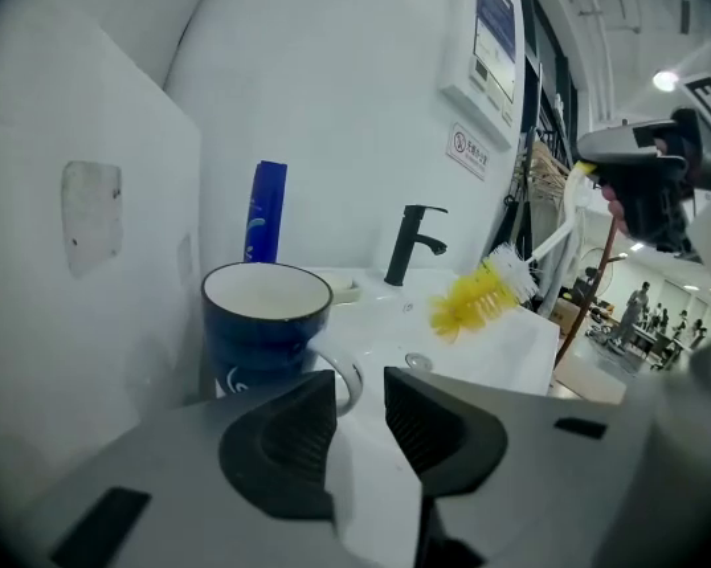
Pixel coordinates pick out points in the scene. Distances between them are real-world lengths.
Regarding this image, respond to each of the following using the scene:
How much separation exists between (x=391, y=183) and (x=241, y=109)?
14.01 inches

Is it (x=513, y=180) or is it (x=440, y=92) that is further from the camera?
(x=513, y=180)

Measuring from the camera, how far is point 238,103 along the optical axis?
23.3cm

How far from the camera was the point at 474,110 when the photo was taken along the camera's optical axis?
0.437 meters

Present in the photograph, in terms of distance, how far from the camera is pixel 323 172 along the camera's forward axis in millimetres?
363

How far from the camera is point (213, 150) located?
0.251 metres

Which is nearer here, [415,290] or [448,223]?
[415,290]

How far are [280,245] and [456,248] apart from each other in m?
0.598

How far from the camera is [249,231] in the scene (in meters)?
0.234

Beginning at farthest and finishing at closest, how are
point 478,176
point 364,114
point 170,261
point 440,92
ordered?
point 478,176, point 440,92, point 364,114, point 170,261

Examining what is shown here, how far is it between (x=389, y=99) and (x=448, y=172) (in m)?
0.282

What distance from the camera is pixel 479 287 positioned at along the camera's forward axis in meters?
0.176

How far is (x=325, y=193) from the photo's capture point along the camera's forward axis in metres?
0.384

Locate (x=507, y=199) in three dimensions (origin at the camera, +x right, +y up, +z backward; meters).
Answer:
(0.632, 0.339, -0.664)

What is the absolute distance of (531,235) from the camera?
2.030ft

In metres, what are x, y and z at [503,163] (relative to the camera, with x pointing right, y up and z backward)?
(0.618, 0.487, -0.628)

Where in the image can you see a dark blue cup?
(266, 325)

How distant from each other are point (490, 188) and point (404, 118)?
0.489m
